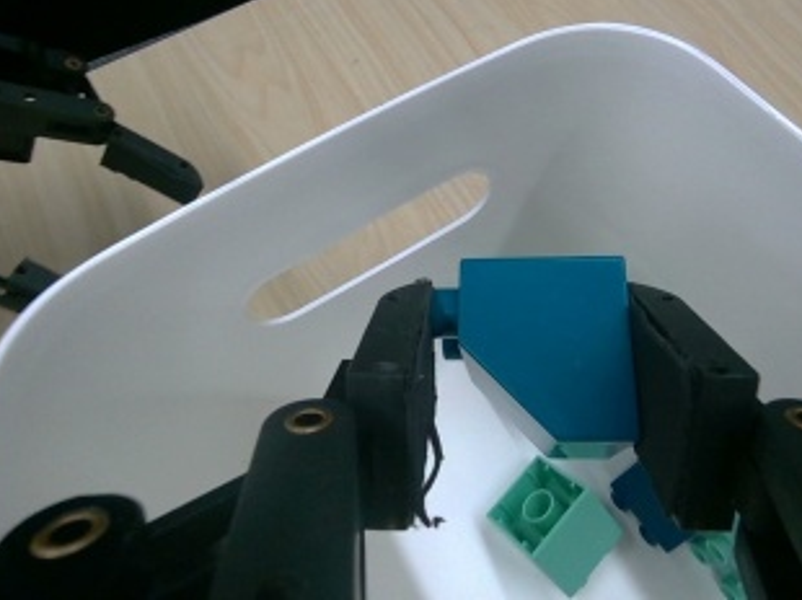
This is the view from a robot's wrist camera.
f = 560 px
**Question:** How wide do my fingers need to spread to hold the green block at pixel (549, 513)? Measure in millimetres. Return JSON.
**Answer:** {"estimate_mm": 41}

**Question:** Estimate how far from the lens the green block at pixel (549, 513) is. Measure in millimetres. Return JSON.
**Answer:** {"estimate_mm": 204}

**Question:** distance camera the blue block at pixel (635, 490)
Measure in millimetres. Return JSON.
**Answer:** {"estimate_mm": 214}

